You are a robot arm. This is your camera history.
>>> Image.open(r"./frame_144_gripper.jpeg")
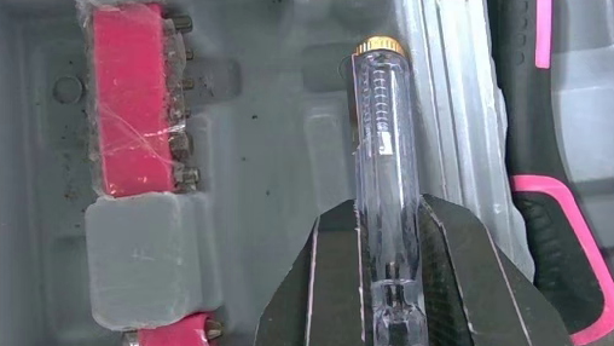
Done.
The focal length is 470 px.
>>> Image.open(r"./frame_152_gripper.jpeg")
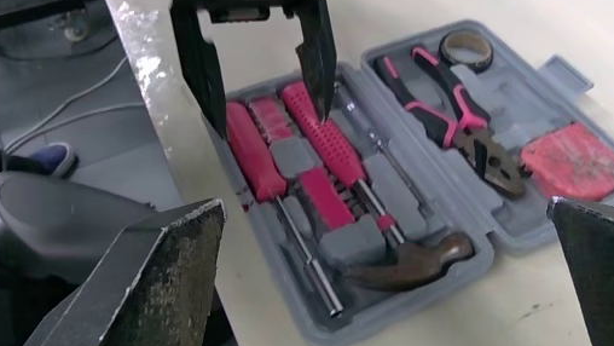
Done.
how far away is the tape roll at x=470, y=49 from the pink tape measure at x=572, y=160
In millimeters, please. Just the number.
129

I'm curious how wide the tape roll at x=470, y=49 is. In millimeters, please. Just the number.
43

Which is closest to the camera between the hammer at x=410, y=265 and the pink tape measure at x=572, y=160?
hammer

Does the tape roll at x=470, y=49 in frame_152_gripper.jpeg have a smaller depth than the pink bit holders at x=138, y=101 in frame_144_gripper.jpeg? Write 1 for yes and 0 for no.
0

